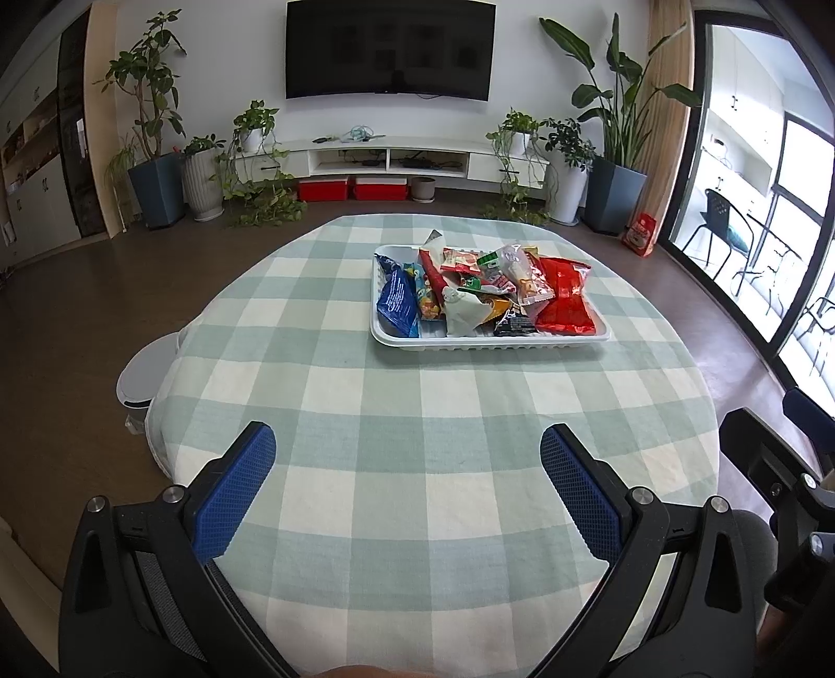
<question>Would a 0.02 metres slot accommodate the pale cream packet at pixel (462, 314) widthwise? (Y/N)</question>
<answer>N</answer>
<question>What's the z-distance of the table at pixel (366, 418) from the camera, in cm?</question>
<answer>Approximately 27 centimetres.</answer>
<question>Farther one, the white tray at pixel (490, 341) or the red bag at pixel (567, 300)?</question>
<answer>The more distant is the red bag.</answer>
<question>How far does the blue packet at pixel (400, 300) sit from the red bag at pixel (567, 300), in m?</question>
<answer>Estimated: 0.20 metres.</answer>
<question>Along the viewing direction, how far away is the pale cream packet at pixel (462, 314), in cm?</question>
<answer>32 centimetres.</answer>
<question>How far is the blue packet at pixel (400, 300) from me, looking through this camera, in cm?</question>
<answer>It's 34 centimetres away.</answer>
